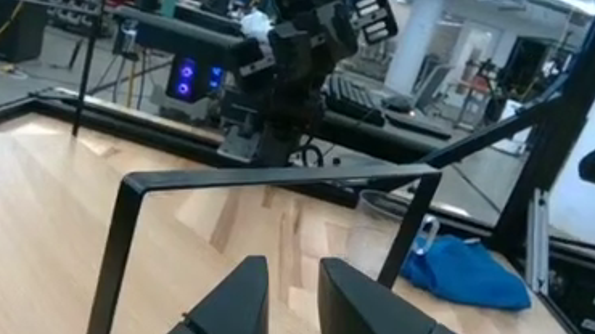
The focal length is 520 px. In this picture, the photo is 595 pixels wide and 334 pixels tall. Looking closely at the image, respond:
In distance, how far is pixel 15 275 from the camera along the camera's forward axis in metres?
0.284

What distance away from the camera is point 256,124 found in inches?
30.62

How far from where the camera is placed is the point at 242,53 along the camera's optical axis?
0.699 metres

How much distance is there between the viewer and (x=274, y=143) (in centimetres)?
75.4

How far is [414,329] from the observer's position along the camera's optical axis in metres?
0.073

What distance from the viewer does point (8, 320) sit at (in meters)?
0.253

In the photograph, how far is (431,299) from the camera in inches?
25.16

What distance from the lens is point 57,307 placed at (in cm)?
27.4

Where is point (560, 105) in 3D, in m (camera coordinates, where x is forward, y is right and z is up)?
(0.736, 0.350, 0.082)

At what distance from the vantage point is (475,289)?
68.7cm
